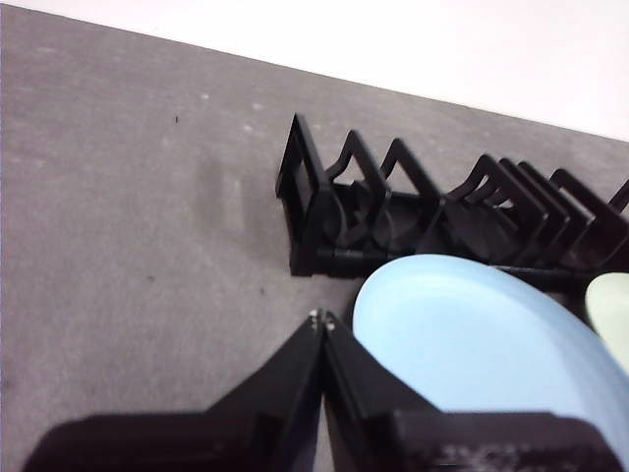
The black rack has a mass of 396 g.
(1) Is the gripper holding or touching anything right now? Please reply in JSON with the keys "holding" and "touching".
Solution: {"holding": null, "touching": null}
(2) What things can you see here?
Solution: A black rack, a light blue dish, part of a pale green dish, a grey surface and the dark gripper.
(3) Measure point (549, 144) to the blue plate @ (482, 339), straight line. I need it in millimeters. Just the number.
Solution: 574
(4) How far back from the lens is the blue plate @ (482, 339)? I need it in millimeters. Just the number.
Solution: 335
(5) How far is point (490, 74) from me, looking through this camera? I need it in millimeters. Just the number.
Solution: 828
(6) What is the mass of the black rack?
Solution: The black rack has a mass of 396 g.
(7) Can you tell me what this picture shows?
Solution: A dark gripper is seen from its own camera above a grey surface, with a black slotted rack, a light blue dish and part of a pale green one nearby.
